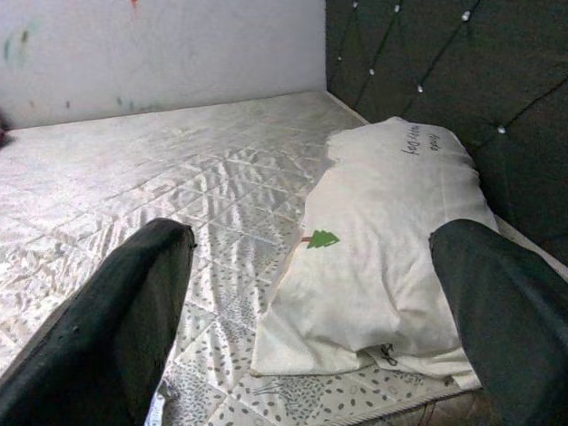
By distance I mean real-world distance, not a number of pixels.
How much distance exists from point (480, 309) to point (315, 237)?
18.26 inches

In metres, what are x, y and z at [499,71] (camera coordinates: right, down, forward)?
(0.406, -0.267, 0.685)

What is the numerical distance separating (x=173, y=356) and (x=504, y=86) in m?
0.739

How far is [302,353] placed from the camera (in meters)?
0.505

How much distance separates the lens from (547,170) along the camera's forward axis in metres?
0.630

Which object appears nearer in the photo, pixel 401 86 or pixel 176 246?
pixel 176 246

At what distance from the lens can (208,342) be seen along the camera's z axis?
1.804ft

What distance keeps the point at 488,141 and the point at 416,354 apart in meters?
0.494

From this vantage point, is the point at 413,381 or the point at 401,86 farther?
the point at 401,86

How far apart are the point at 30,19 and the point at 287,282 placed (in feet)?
4.491

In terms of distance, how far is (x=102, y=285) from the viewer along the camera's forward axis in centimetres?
6.7

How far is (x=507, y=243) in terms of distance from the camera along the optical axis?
83mm

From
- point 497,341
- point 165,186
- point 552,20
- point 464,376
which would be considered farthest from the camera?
point 165,186

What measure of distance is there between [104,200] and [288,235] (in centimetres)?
48.9

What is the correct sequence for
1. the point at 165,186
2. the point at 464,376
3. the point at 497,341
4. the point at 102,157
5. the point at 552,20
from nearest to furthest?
the point at 497,341 → the point at 464,376 → the point at 552,20 → the point at 165,186 → the point at 102,157

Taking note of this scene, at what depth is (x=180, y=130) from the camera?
1.293 meters

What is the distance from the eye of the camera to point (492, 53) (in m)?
0.694

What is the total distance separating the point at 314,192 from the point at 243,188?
1.003 feet

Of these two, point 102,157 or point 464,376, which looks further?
point 102,157

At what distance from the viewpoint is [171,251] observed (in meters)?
0.086

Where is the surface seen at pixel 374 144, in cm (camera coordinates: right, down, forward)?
(17.3, -13.0, 70.1)

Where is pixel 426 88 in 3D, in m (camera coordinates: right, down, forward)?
(0.352, -0.309, 0.905)

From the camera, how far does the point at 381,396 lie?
18.41 inches
